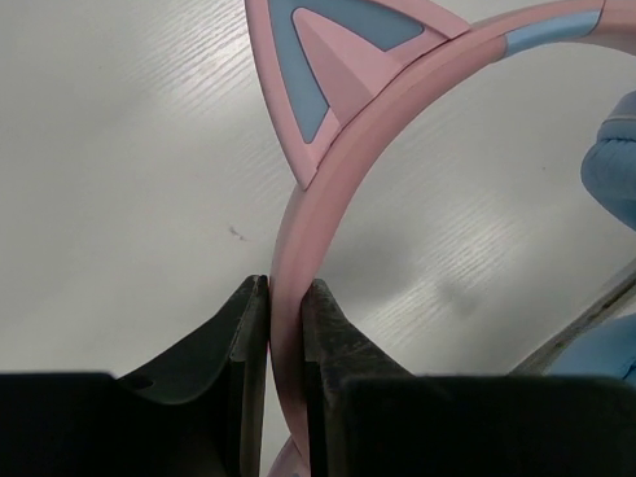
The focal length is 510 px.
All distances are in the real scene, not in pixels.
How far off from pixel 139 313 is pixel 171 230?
55mm

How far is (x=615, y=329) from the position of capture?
0.179 meters

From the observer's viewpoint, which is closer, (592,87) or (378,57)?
(378,57)

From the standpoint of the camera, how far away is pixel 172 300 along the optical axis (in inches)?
12.31

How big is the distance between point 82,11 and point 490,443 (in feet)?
1.107

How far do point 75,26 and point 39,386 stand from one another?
0.320 metres

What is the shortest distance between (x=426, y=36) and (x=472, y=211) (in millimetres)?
236

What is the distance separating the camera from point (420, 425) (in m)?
0.032

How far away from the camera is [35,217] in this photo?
29.7 cm

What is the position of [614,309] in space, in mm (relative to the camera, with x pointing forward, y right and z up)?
(360, 209, -50)

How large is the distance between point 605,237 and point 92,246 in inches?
13.48

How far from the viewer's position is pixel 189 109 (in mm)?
308

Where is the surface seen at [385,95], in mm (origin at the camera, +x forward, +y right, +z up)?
(121, 16, 34)

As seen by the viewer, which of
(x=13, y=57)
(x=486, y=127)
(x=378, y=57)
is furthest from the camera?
(x=486, y=127)

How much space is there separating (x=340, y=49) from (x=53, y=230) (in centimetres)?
24.6

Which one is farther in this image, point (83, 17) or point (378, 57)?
point (83, 17)

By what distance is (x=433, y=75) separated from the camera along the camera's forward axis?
0.391ft

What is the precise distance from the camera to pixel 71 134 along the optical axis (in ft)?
0.976

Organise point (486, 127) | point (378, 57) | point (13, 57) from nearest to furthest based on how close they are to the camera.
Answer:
point (378, 57), point (13, 57), point (486, 127)

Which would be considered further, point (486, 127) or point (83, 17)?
point (486, 127)

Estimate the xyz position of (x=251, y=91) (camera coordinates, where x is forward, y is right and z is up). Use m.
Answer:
(0.313, -0.041, 0.091)

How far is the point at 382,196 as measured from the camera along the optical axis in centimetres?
33.0

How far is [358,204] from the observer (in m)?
0.328
